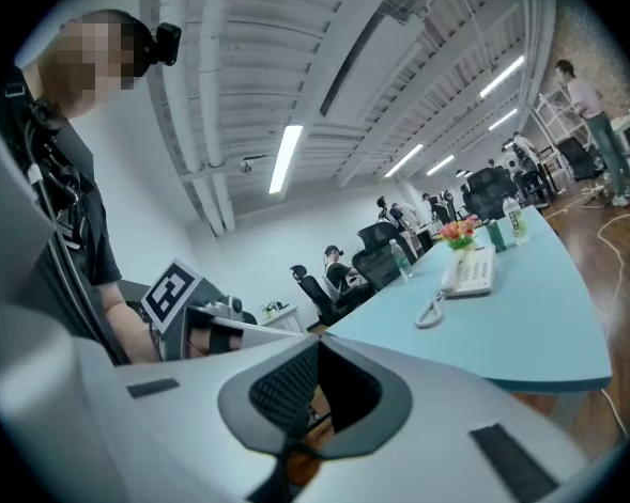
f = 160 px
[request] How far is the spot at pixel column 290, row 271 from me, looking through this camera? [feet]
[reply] 10
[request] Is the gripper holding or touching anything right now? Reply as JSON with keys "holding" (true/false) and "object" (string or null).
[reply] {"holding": false, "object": null}
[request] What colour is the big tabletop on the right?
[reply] The tabletop is light blue.
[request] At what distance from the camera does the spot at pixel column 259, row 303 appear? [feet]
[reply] 9
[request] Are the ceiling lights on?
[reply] Yes, they're on.
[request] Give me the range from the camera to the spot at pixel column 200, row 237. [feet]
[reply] 9
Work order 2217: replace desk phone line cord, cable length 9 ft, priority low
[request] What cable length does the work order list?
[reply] The work order lists a cable length of 9 ft.
